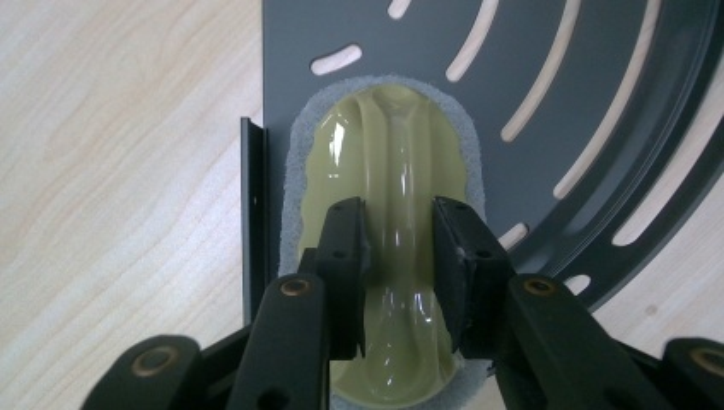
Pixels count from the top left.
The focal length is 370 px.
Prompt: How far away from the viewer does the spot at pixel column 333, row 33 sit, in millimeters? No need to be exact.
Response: 176

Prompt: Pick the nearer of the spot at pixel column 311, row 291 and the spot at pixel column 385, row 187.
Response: spot at pixel column 311, row 291

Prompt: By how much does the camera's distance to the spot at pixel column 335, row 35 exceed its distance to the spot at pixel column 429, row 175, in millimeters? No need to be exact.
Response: 73

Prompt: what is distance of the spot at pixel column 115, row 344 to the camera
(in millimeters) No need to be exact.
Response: 184

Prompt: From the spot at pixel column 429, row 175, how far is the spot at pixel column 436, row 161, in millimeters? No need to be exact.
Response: 11

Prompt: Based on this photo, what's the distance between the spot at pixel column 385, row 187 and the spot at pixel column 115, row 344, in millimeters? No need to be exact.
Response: 172

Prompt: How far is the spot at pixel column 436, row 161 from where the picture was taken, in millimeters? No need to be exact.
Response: 113

